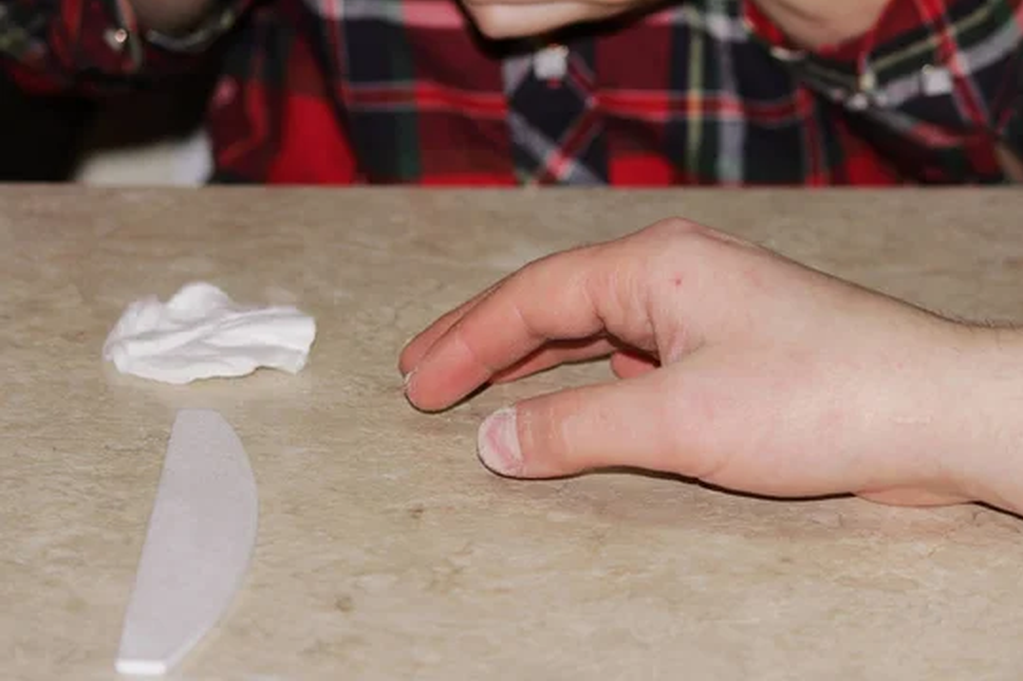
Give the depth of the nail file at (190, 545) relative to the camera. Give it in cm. Approximately 70.6 cm.
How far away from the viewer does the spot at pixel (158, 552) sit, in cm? Approximately 70.2 cm.
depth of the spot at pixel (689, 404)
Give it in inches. Approximately 29.1 in.
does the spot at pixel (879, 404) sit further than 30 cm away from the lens Yes.
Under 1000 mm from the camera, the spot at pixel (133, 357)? Yes.
